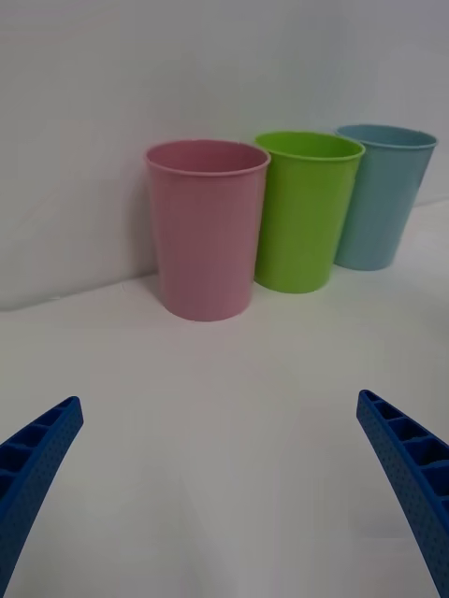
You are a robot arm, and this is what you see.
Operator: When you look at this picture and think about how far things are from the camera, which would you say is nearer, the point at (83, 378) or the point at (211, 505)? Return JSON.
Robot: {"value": "point at (211, 505)"}
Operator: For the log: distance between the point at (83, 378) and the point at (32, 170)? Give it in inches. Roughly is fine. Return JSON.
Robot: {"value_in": 11}
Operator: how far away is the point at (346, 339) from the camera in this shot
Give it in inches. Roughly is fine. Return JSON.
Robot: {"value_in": 21}
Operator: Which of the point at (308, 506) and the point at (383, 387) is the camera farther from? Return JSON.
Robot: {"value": "point at (383, 387)"}
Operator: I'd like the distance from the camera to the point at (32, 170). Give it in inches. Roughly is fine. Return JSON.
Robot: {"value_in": 19}
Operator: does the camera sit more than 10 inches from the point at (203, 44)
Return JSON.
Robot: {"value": true}
